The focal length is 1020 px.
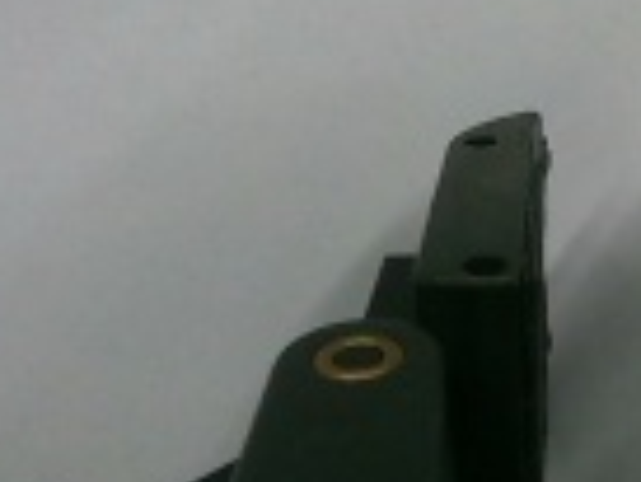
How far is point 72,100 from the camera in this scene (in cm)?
13.1

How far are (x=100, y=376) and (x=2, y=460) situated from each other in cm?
1.2

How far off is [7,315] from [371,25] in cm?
5.4

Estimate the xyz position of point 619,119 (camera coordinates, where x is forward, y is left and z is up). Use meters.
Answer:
(0.120, -0.036, 0.015)

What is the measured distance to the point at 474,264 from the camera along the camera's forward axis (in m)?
0.08

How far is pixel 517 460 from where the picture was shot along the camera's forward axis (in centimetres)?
7.9

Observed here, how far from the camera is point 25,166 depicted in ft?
0.42

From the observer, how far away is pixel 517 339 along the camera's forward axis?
76 mm

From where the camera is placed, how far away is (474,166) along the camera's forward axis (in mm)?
92

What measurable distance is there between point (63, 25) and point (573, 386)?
0.08m

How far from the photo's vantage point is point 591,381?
106mm

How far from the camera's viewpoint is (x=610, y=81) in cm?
12.2

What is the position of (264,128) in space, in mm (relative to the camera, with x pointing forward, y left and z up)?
(126, 6, 13)

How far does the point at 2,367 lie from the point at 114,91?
1.38 inches

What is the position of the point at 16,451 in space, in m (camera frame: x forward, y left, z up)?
(0.112, 0.029, -0.021)

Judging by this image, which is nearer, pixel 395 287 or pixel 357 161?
pixel 395 287

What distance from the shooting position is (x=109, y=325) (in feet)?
0.38
